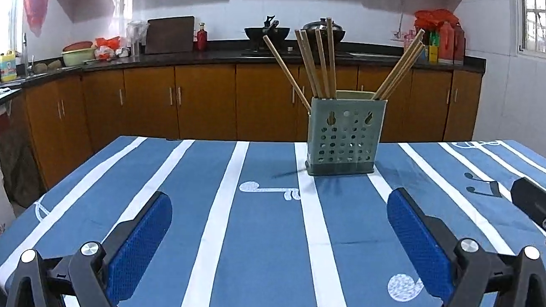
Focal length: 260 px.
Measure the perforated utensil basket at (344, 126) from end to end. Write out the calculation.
True size: about 15.5 cm
Opposite edges: (343, 174), (348, 91)
Apparent size = sqrt((348 - 343)^2 + (174 - 91)^2) = 83 px
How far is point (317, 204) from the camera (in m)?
0.375
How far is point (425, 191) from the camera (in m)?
0.393
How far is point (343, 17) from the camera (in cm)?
201.4
